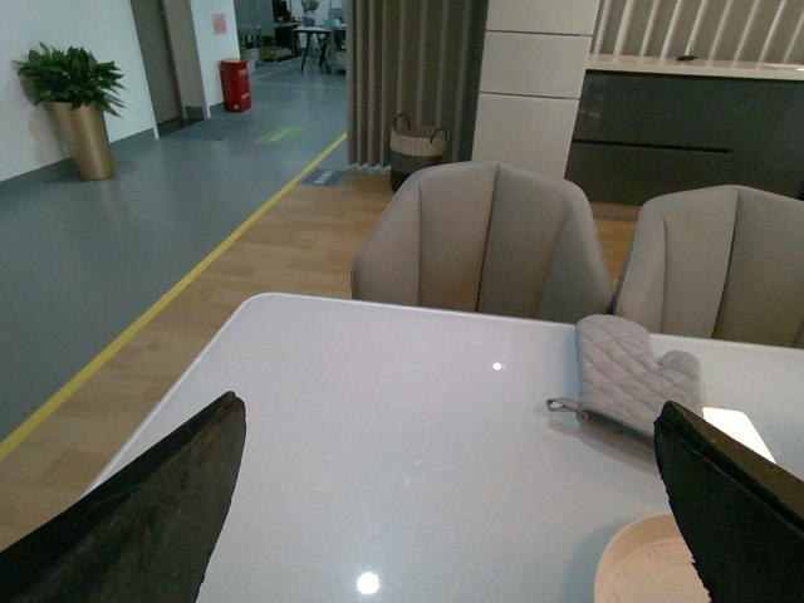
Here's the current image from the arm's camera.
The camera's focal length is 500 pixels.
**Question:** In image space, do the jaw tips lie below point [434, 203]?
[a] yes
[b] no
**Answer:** a

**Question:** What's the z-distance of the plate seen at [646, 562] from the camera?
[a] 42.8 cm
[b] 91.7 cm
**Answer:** a

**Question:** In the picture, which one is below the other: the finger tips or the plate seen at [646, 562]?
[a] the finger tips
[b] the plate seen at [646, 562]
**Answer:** b

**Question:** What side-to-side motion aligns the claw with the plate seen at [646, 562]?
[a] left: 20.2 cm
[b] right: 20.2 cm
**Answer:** b

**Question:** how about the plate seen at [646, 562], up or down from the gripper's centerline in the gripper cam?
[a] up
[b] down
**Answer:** b

